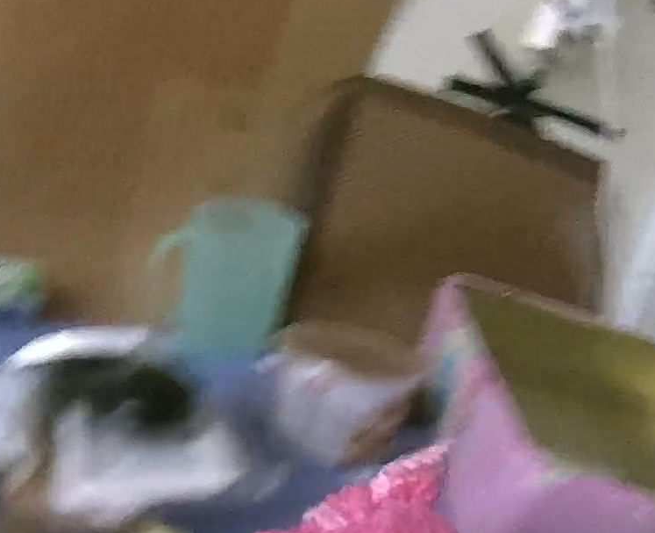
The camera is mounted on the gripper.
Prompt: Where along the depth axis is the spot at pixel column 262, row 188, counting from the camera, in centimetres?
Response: Depth: 53.9 centimetres.

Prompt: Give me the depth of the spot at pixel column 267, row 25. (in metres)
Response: Its depth is about 0.496 metres.

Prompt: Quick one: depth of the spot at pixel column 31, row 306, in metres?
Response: Looks like 0.420 metres.

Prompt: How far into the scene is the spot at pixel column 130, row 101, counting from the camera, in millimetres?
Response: Somewhere near 478 millimetres.

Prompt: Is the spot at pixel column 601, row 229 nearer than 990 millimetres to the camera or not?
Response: Yep.

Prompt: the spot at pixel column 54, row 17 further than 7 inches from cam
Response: Yep.

